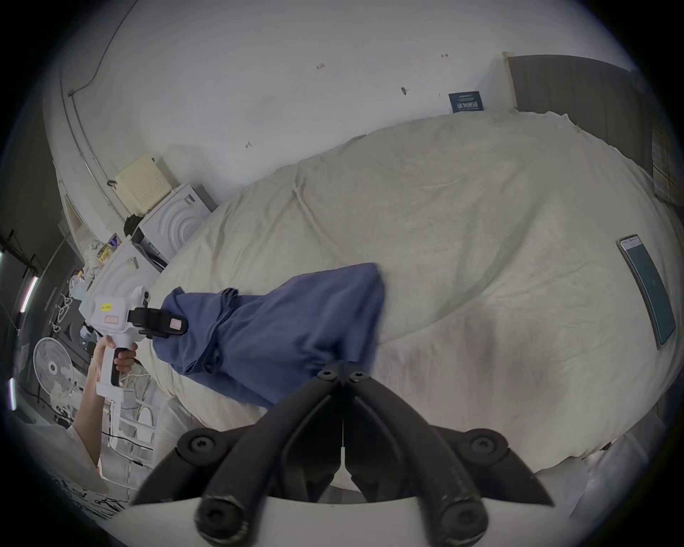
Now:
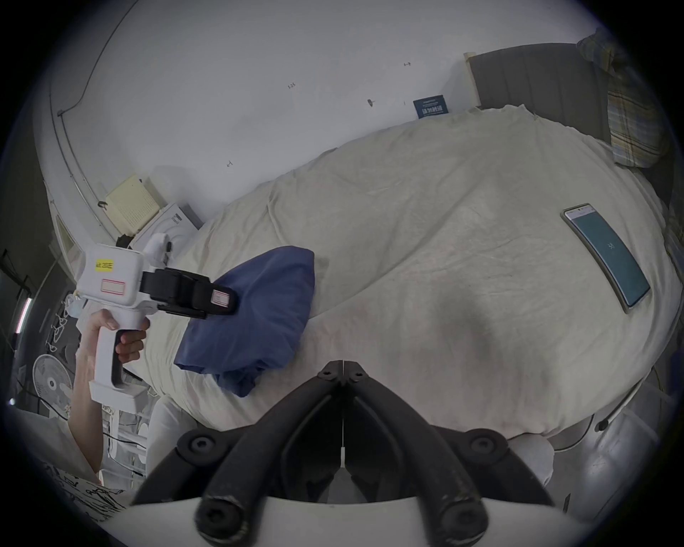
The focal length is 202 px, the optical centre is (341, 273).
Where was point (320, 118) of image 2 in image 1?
[349, 103]
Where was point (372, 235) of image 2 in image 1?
[440, 240]
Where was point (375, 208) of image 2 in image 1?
[436, 206]
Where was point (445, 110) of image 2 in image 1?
[480, 107]
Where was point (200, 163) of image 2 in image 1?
[216, 143]
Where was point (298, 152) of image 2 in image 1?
[323, 136]
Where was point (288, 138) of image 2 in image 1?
[313, 121]
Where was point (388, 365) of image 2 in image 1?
[476, 405]
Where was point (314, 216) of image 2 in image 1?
[357, 207]
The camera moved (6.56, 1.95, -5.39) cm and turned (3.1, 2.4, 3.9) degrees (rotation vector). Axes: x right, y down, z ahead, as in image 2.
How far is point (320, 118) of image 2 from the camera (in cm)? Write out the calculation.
Same point in image 1: (349, 103)
Lens distortion: too large to triangulate
Depth ~ 90.2 cm
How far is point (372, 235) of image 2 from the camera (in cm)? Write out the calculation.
Same point in image 1: (440, 240)
Lens distortion: too large to triangulate
Depth ~ 29.2 cm
